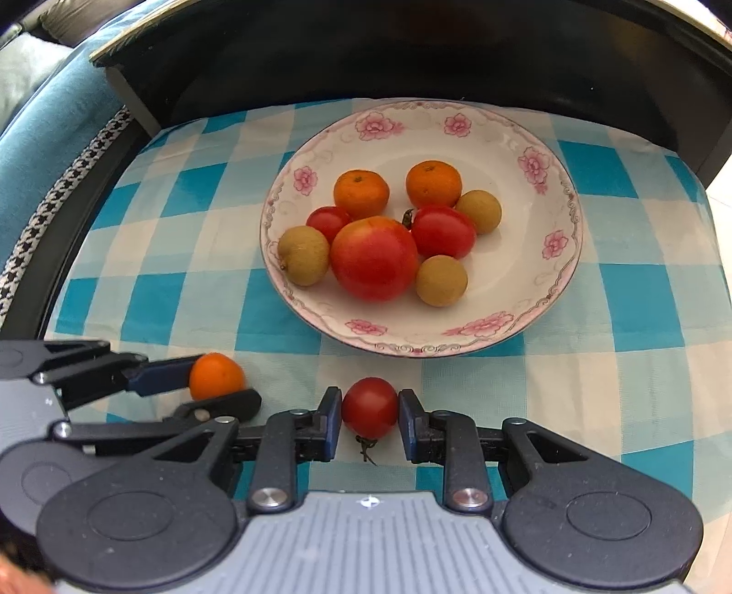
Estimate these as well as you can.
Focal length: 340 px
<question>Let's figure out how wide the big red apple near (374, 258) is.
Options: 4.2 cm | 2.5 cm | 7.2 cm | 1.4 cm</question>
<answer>4.2 cm</answer>
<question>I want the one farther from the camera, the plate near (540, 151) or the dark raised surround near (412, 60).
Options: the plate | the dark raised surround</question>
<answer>the dark raised surround</answer>
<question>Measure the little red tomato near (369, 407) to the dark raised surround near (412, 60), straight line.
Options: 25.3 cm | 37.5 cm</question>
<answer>25.3 cm</answer>
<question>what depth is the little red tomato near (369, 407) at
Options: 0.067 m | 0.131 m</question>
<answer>0.131 m</answer>
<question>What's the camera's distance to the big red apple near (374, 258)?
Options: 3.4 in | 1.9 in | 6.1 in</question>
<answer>6.1 in</answer>
